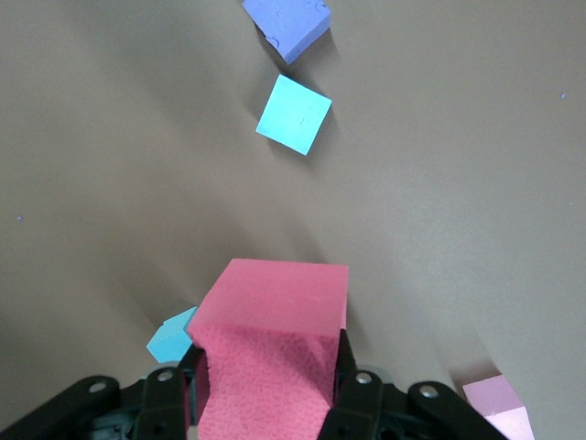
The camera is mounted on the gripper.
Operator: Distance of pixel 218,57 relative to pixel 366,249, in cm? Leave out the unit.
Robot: 29
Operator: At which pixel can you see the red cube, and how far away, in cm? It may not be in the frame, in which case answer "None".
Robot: 275,352, 13cm
